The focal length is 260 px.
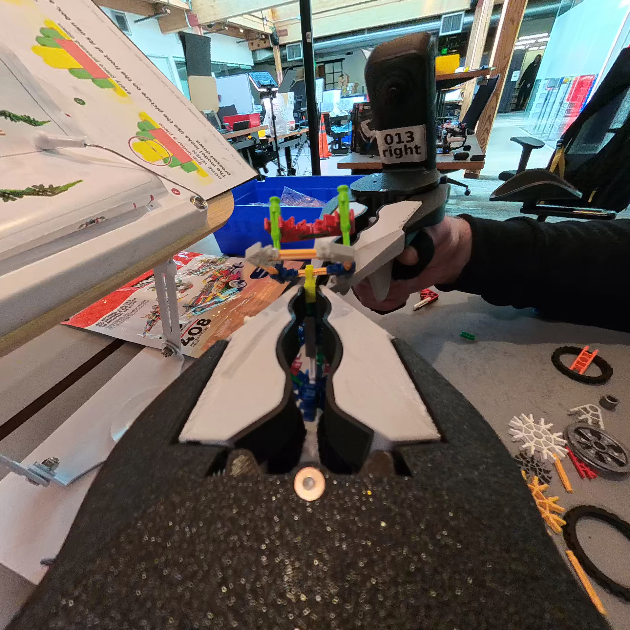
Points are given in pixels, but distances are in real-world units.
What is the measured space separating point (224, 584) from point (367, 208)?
0.209 meters

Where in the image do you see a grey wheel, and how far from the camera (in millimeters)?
[598, 446], 204 millimeters

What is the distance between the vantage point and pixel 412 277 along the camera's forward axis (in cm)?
21.4

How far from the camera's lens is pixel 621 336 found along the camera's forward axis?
0.292 meters

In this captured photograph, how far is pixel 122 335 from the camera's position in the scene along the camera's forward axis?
35.4 centimetres

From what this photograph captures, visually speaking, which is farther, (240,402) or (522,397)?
(522,397)

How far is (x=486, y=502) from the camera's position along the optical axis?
2.05 inches

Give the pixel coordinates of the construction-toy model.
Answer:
[306,248]

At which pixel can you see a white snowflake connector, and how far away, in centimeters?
[535,436], 21.2 centimeters

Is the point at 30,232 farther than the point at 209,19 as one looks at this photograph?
No

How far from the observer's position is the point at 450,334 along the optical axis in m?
0.316

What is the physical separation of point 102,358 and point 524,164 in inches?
82.84

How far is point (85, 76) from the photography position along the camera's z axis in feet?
0.682

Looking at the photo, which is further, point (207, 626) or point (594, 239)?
point (594, 239)

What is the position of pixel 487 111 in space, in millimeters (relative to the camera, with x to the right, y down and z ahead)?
(1914, -2264, 2934)

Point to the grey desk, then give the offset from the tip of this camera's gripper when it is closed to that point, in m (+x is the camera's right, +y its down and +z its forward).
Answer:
(477, 358), offset (0.176, 0.062, 0.134)

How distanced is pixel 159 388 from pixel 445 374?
0.973 feet

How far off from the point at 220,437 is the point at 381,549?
0.040 metres

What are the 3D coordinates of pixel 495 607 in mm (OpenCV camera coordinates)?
(26, 42, 38)

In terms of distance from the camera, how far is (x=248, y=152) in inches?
117.70

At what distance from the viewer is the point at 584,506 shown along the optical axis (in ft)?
0.573
